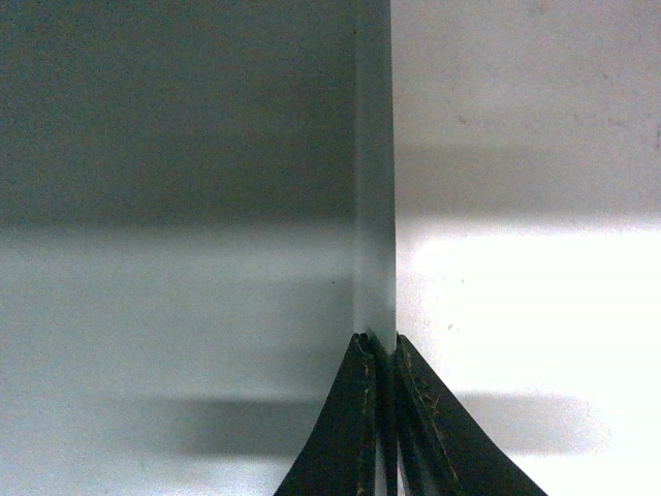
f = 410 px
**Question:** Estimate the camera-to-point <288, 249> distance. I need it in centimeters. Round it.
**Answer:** Close to 11 centimetres.

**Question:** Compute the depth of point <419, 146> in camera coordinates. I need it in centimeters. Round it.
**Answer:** 11 centimetres.

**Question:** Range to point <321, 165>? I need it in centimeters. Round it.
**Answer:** The camera is 11 centimetres from point <321, 165>.

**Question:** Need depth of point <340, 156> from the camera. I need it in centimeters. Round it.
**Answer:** The depth is 11 centimetres.

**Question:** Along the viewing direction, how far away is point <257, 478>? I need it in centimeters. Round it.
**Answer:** It's 10 centimetres away.

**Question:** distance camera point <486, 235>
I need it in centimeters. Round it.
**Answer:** That's 11 centimetres.

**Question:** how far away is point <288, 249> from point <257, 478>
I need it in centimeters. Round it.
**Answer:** Around 6 centimetres, point to point.

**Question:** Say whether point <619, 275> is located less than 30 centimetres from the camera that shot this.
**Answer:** yes

